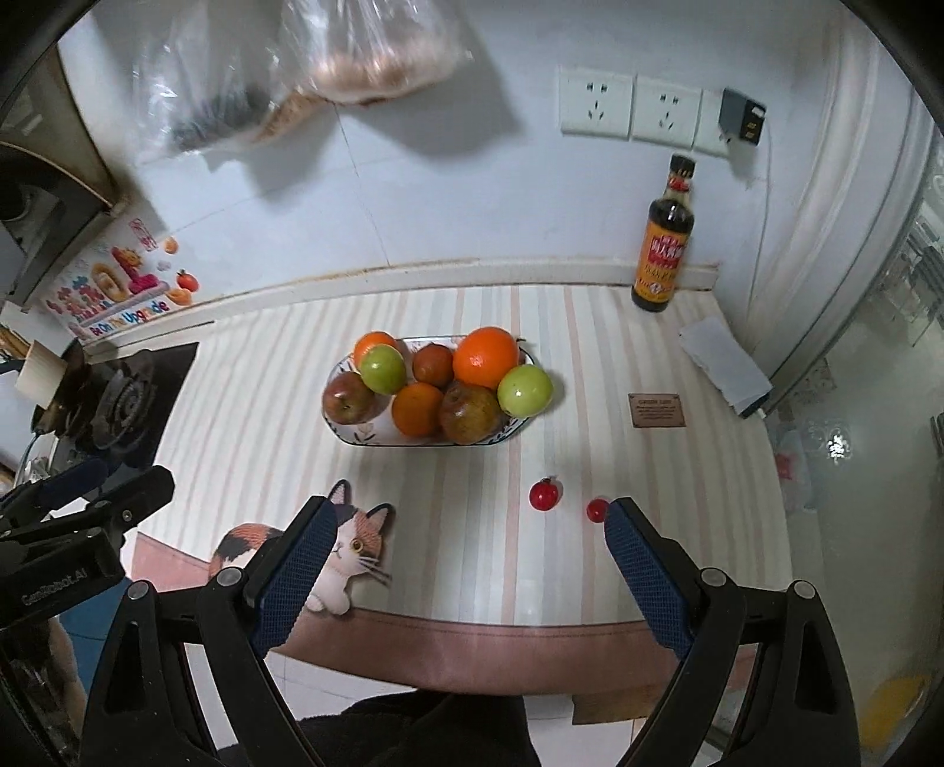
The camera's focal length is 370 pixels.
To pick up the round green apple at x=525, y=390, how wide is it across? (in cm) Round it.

6 cm

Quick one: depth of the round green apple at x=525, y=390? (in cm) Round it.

37 cm

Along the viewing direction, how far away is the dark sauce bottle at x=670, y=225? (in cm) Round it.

37 cm

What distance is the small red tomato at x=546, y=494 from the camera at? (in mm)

363 mm

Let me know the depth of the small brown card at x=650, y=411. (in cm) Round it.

42 cm

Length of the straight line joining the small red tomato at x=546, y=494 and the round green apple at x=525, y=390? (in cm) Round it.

11 cm

